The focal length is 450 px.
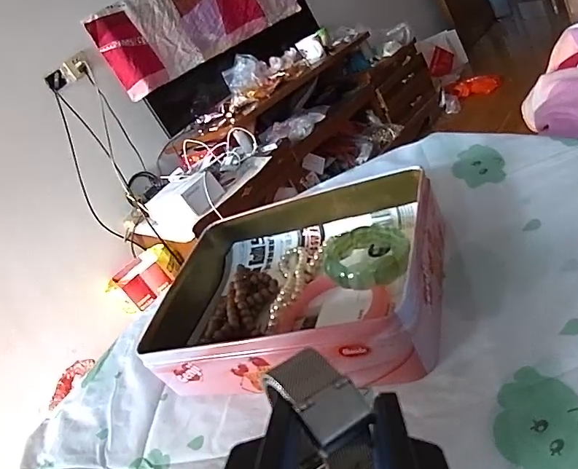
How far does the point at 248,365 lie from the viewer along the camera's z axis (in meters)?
0.254

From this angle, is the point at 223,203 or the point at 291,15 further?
the point at 291,15

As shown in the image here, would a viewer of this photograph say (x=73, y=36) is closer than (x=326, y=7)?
Yes

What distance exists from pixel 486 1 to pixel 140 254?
3354mm

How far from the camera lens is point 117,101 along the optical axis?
4.948 ft

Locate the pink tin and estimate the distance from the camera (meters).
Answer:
[392,349], 0.208 meters

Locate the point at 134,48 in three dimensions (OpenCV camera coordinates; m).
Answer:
(-0.526, -0.638, 1.358)

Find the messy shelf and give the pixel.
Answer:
(315, 87)

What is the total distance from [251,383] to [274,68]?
141.9 centimetres

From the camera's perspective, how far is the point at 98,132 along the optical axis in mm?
1475

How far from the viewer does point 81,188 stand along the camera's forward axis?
1456 millimetres

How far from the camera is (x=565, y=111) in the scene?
1.484 ft

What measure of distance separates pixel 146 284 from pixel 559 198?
4.293ft

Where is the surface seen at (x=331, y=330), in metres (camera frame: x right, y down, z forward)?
(0.021, 0.047, 0.216)

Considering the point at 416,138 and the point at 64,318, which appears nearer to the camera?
the point at 64,318

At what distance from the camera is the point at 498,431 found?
16.9 cm

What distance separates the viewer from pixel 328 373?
0.394 ft

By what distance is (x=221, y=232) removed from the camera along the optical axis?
15.70 inches

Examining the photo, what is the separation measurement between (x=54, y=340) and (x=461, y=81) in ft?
7.408
